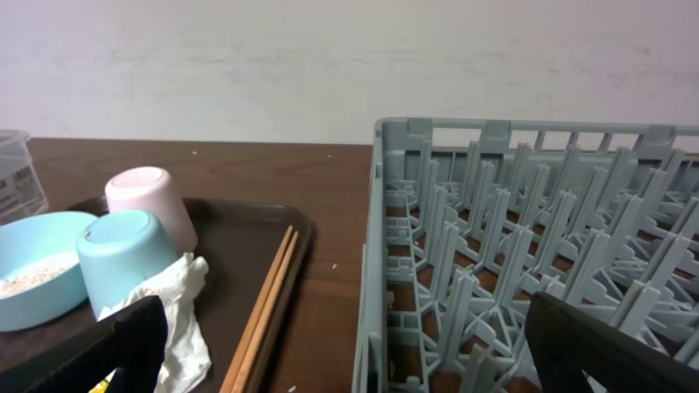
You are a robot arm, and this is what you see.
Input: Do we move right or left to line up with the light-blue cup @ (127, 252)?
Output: Left.
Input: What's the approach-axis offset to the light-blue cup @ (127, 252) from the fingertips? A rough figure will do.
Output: 13cm.
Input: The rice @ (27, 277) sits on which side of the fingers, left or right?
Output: Left.
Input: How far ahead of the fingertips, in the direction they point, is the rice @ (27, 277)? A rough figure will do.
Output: 19cm.
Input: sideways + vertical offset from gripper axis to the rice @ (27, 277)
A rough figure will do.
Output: 30cm to the left; 13cm down.
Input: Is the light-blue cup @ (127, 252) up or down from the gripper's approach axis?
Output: Down.
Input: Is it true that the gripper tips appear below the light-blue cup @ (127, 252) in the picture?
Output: Yes.
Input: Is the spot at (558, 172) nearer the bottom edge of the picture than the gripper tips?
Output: No.
